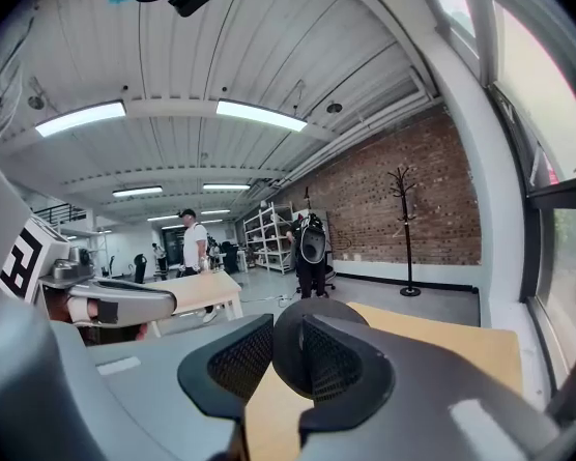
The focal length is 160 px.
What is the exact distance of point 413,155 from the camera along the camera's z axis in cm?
181.9

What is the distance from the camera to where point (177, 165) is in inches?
115.81

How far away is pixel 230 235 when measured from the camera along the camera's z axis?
19.630 feet

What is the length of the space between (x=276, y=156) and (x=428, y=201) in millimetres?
3160

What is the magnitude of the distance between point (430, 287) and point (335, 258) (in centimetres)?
195.7

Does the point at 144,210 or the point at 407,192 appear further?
the point at 144,210

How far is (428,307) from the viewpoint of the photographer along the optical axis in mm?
1378

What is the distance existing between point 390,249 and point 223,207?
223.90 inches

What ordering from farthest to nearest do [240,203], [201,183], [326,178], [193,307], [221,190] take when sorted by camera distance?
[240,203] → [221,190] → [201,183] → [326,178] → [193,307]

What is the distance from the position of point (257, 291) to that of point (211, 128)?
10.133 ft

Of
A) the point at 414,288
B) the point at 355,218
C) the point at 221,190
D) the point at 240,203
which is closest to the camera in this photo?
the point at 414,288

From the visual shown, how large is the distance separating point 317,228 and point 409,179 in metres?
1.615

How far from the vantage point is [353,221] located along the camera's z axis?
2.897 metres

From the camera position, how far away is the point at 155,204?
4.733 meters

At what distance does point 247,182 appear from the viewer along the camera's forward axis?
189.13 inches

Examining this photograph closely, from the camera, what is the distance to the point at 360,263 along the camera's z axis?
111.95 inches

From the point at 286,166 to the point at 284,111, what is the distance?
6.744 feet

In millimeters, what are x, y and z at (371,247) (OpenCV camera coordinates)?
(1508, 287, 2628)

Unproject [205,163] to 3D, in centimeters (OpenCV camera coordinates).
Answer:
(-185.7, -154.6, 319.9)

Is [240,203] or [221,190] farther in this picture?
[240,203]

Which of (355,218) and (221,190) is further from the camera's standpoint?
(221,190)

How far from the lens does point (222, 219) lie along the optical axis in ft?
19.627

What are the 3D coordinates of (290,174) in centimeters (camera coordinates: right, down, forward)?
(6.3, -137.6, 375.4)
